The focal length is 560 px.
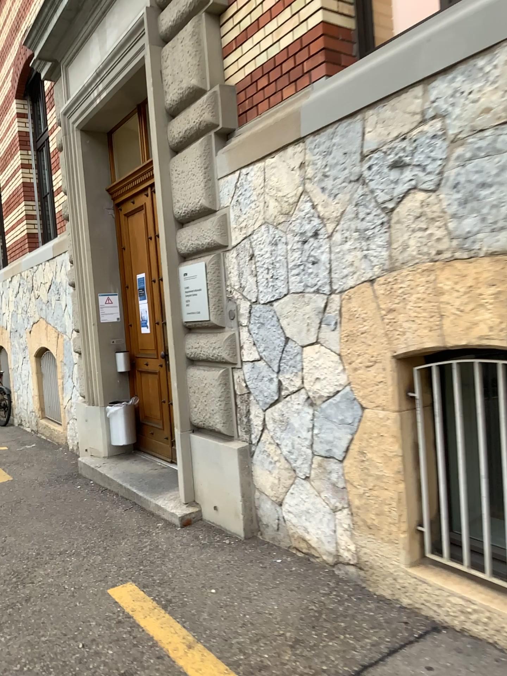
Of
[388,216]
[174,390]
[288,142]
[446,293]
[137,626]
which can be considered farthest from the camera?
[174,390]

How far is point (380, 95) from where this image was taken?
99.3 inches

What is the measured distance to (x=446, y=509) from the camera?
2.74 meters

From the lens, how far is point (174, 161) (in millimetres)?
3988

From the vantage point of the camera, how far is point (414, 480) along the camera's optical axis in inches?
107

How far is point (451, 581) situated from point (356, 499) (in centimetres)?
58

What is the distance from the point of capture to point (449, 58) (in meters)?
2.22

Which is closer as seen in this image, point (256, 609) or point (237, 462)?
point (256, 609)

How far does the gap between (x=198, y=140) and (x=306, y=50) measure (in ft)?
3.34

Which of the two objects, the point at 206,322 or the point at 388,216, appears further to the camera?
the point at 206,322

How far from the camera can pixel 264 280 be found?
340cm

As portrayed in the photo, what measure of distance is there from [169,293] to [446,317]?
221 centimetres

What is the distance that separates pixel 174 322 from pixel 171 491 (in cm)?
147

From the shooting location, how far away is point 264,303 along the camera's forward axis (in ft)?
11.2

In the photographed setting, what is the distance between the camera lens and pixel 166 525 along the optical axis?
162 inches

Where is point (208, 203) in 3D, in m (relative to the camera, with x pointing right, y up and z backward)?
(-0.30, 0.86, -3.81)

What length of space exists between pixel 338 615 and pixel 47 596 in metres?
1.66

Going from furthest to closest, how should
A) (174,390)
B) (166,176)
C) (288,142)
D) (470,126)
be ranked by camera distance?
(174,390) > (166,176) > (288,142) > (470,126)

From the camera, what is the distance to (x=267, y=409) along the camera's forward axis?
3486mm

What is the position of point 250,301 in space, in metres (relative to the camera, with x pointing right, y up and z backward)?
(-0.01, 0.19, -3.54)

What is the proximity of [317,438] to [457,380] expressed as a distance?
84cm

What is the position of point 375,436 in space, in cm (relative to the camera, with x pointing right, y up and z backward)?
(59, -51, -273)

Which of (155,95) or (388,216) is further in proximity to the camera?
(155,95)
